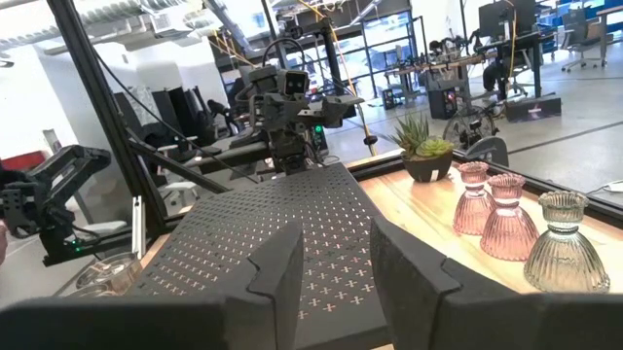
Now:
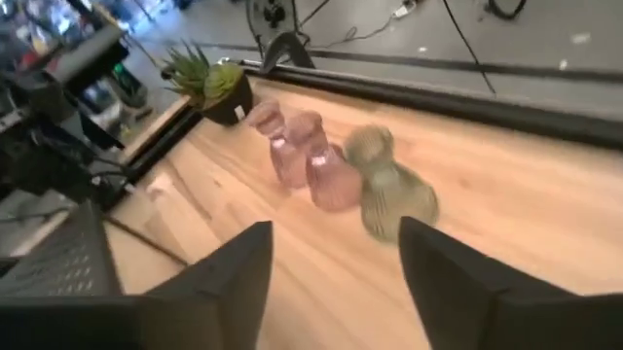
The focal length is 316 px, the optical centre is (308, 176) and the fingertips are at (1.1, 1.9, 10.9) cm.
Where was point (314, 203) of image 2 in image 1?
[481, 248]
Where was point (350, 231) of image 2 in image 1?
[509, 274]
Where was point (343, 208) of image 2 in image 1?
[508, 258]
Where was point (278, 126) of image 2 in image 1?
[479, 182]
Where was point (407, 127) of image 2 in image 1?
[598, 233]
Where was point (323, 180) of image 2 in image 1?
[499, 231]
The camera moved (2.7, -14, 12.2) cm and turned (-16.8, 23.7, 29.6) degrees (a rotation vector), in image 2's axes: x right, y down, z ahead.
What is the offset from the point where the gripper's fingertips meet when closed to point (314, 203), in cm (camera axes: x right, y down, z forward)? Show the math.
Match in image 1: (481, 248)
Lens distortion: small
With the camera's turn undone = (481, 248) rotated by (16.8, -23.7, -29.6) degrees = (329, 101)
Disparity in y = 101 - 203 = -102 px
Pixels from centre = 101 - 176 = -75 px
Depth = (focal length * move down - pixels from centre * move ahead) / disparity = (316 * (-14) - (-75) * 12.2) / (-102) = (-4424 - (-915)) / (-102) = -3509 / (-102) = 34.4 cm
Right of the camera = (x - centre x) * depth / focal length = (314 - 308) * 34.4 / 316 = 0.7 cm
Down from the camera = (y - centre y) * depth / focal length = (203 - 176) * 34.4 / 316 = 2.9 cm
Offset = (right, down, depth) - fingertips = (0.7, 2.9, 34.4) - (1.1, 1.9, 10.9) = (-0.4, 1.0, 23.5) cm
Is that point where the fingertips would close? no
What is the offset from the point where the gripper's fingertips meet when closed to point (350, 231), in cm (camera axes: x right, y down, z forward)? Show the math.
Match in image 1: (509, 274)
Lens distortion: small
With the camera's turn undone = (509, 274) rotated by (16.8, -23.7, -29.6) degrees = (356, 111)
Disparity in y = 111 - 231 = -120 px
Pixels from centre = 111 - 176 = -65 px
Depth = (focal length * move down - pixels from centre * move ahead) / disparity = (316 * (-14) - (-65) * 12.2) / (-120) = (-4424 - (-793)) / (-120) = -3631 / (-120) = 30.3 cm
Right of the camera = (x - centre x) * depth / focal length = (350 - 308) * 30.3 / 316 = 4.0 cm
Down from the camera = (y - centre y) * depth / focal length = (231 - 176) * 30.3 / 316 = 5.3 cm
Offset = (right, down, depth) - fingertips = (4.0, 5.3, 30.3) - (1.1, 1.9, 10.9) = (2.9, 3.4, 19.4) cm
Is that point where the fingertips would close? no
